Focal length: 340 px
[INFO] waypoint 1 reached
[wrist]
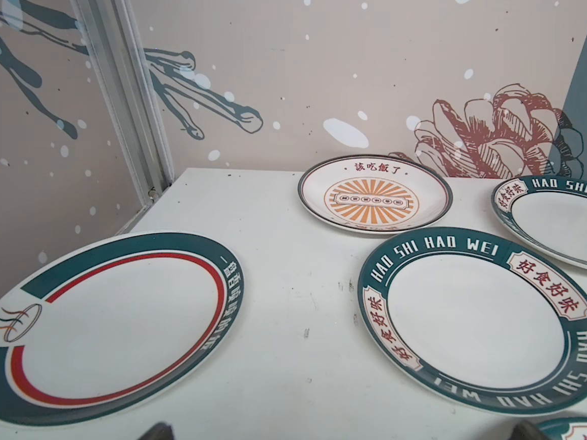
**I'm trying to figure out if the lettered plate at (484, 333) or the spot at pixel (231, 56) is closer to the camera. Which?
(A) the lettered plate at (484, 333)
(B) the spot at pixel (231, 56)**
(A) the lettered plate at (484, 333)

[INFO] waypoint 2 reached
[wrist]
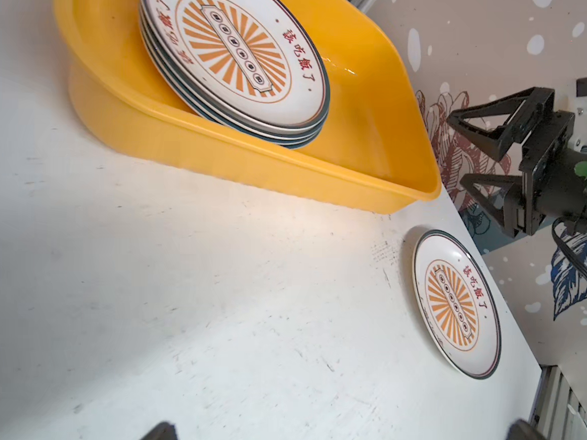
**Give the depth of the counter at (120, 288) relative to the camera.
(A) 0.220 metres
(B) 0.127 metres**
(A) 0.220 metres

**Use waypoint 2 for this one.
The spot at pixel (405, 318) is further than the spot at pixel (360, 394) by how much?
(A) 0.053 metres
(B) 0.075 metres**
(B) 0.075 metres

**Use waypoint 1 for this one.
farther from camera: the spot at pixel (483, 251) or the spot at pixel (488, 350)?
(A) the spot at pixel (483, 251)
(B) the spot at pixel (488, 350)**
(A) the spot at pixel (483, 251)

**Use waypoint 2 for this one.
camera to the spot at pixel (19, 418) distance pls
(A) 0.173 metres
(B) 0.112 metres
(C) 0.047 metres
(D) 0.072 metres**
(A) 0.173 metres

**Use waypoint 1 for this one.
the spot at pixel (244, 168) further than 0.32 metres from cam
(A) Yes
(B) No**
(A) Yes

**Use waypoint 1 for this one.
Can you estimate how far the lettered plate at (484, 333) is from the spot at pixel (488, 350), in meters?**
0.016 metres

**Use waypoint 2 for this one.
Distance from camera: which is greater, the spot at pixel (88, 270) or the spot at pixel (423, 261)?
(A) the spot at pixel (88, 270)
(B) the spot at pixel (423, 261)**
(B) the spot at pixel (423, 261)

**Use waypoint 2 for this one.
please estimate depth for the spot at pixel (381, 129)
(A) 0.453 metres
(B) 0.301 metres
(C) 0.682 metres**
(A) 0.453 metres

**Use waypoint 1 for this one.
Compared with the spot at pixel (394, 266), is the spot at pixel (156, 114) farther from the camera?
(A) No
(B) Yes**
(B) Yes

